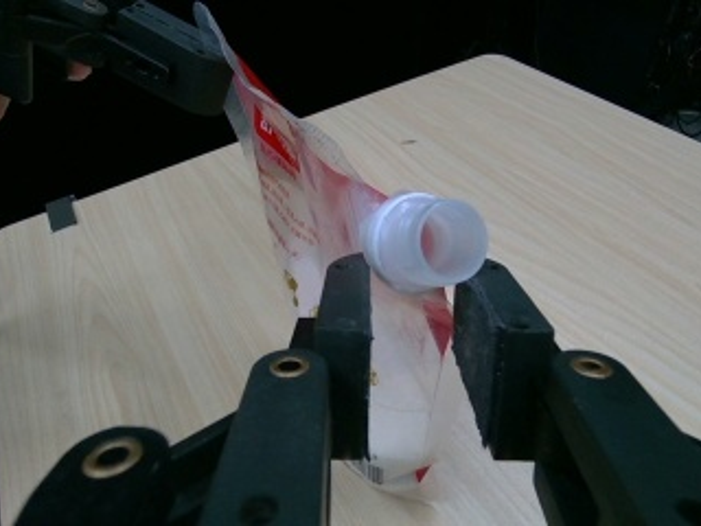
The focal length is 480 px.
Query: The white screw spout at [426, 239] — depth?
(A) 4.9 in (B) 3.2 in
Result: B
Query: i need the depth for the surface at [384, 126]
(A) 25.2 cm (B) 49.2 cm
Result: B
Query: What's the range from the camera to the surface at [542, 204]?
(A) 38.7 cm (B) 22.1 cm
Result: A
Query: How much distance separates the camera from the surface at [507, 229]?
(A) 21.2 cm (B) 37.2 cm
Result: B
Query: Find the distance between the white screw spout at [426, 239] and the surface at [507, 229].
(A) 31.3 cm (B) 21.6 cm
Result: A
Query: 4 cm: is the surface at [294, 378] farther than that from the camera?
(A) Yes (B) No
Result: A
